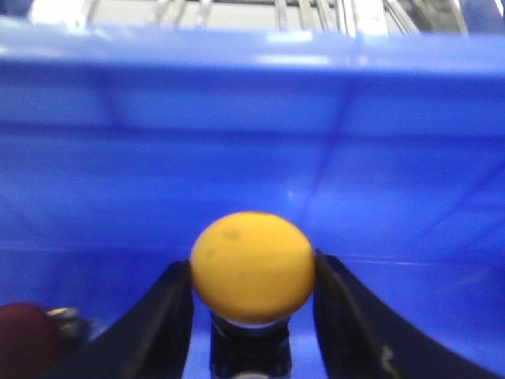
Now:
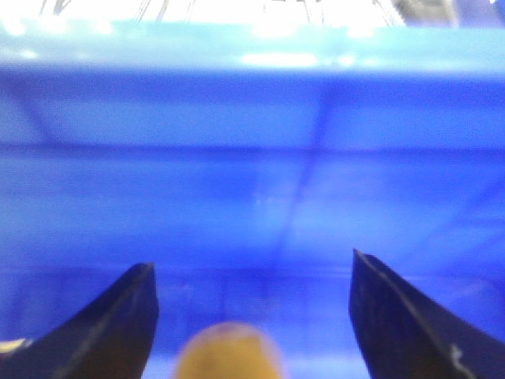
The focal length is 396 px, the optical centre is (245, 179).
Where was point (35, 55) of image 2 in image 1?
[119, 54]
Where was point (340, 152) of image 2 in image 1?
[355, 138]
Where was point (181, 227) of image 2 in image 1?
[211, 208]
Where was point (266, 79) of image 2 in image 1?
[297, 73]
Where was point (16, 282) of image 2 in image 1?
[58, 260]
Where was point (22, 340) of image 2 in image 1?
[65, 309]
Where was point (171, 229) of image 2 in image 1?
[203, 210]
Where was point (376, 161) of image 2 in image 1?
[385, 147]
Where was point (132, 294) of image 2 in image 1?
on the gripper
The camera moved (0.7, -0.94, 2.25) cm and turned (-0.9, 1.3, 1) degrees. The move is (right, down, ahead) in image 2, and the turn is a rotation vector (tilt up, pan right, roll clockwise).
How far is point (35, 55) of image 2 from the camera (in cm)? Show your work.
Same point in image 1: (119, 54)
Lens distortion: small
Corrected for the turn = (119, 54) rotated by (0.9, -1.3, -1) degrees = (106, 48)
Disparity in x = 106 − 35 = 71 px
Pixels from centre = 106 − 245 = -139 px
Depth = (focal length × move right − pixels from centre × move ahead) ÷ disparity = (396 × 0.7 − (-139) × 2.25) ÷ 71 = (277.2 − (-312.75)) ÷ 71 = 589.95 ÷ 71 = 8.3 cm
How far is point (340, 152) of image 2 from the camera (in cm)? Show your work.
Same point in image 1: (355, 138)
Lens distortion: small
Corrected for the turn = (355, 138) rotated by (0.9, -1.3, -1) degrees = (345, 130)
Disparity in y = 130 − 152 = -22 px
Pixels from centre = 130 − 179 = -49 px
Depth = (focal length × move down − pixels from centre × move ahead) ÷ disparity = (396 × (-0.94) − (-49) × 2.25) ÷ (-22) = (-372.24 − (-110.25)) ÷ (-22) = -261.99 ÷ (-22) = 11.9 cm
